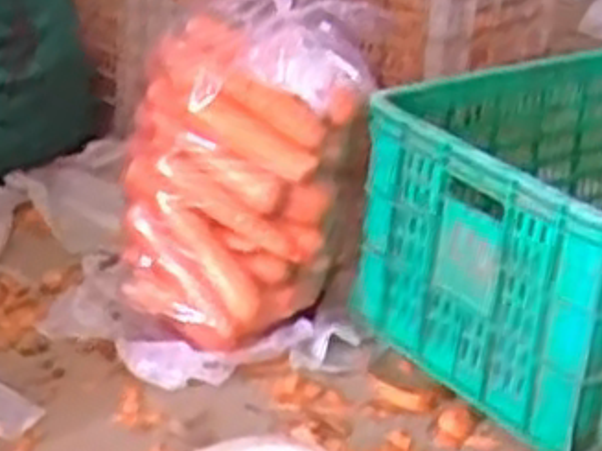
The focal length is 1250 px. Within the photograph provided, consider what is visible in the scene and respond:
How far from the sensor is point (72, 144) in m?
1.630

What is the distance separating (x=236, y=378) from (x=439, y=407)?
202 millimetres

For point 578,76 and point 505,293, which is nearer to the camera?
point 505,293

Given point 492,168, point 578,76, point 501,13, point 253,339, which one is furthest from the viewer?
point 501,13

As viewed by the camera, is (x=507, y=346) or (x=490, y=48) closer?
(x=507, y=346)

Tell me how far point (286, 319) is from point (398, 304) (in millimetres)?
116

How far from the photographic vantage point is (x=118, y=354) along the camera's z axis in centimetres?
124.4

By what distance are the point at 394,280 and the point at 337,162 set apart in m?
0.136

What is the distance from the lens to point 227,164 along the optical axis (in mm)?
1242

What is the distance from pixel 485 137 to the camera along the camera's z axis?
54.71 inches

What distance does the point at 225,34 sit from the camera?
4.385 feet

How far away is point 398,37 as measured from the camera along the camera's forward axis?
1.850m

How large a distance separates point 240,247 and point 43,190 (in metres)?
0.395

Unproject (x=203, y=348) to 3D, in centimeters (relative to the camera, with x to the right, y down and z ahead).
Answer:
(-9.6, 12.2, 126.9)

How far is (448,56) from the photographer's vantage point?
6.027ft

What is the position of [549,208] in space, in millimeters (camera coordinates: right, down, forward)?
(222, -14, 1107)

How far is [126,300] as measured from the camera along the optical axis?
132.2 centimetres

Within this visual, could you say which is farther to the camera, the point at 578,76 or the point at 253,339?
the point at 578,76

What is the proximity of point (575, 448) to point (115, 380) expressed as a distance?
460 millimetres

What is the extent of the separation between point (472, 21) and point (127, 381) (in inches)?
32.84

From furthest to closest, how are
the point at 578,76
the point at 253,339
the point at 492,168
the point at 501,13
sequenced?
the point at 501,13 → the point at 578,76 → the point at 253,339 → the point at 492,168

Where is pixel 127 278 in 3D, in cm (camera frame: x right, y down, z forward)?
(-17.8, 5.4, 132.0)

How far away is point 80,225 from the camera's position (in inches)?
62.44
